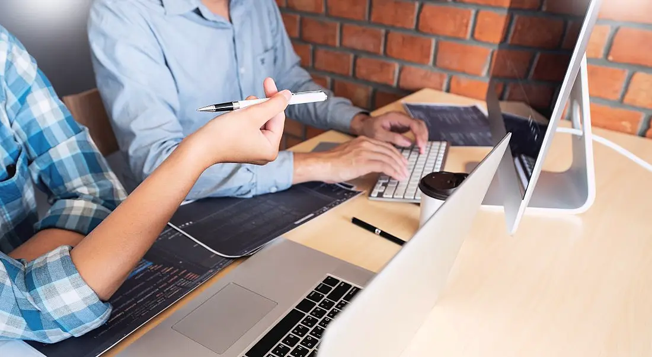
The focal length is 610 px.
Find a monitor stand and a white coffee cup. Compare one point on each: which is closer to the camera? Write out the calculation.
Monitor stand: pixel (567, 181), depth ≈ 99.4 cm
White coffee cup: pixel (437, 192), depth ≈ 80.0 cm
Depths: 80.0 < 99.4
Answer: white coffee cup
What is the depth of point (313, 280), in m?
0.75
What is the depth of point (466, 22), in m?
1.34
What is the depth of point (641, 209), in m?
0.95
